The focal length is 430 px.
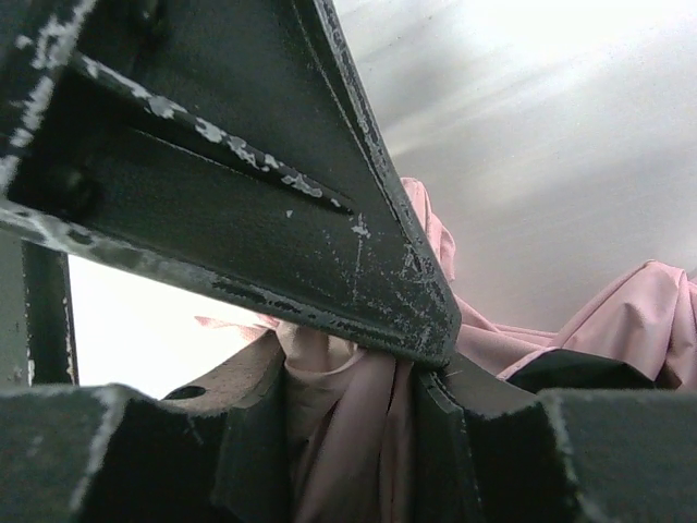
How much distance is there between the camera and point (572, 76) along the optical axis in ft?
0.469

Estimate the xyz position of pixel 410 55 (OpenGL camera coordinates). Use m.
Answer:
(0.022, 0.083, -0.168)

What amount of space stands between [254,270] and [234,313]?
0.050m

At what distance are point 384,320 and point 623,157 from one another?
106mm

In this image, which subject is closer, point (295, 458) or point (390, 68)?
point (295, 458)

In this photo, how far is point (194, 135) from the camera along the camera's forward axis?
0.060 m

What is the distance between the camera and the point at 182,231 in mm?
62

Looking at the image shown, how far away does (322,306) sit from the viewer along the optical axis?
0.243 ft

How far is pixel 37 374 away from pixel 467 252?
24.8 cm

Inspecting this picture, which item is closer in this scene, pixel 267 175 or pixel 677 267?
pixel 267 175

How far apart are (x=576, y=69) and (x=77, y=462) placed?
0.551ft

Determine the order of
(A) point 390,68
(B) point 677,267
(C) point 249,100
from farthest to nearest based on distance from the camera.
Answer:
1. (A) point 390,68
2. (B) point 677,267
3. (C) point 249,100

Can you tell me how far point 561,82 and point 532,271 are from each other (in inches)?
2.60

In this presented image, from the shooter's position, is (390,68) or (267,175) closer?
(267,175)

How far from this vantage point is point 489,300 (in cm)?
14.5

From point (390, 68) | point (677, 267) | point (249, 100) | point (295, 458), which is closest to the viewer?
point (249, 100)

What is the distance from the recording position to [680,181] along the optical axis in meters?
0.127

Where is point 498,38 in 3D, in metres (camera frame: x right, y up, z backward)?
(0.053, 0.083, -0.155)

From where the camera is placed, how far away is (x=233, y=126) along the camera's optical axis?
65 mm

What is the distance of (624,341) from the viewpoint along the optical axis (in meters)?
0.117

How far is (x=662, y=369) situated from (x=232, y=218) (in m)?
0.119

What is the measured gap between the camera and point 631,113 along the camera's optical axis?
13.4 cm

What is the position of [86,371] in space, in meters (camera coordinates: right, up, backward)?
(-0.143, -0.057, -0.225)
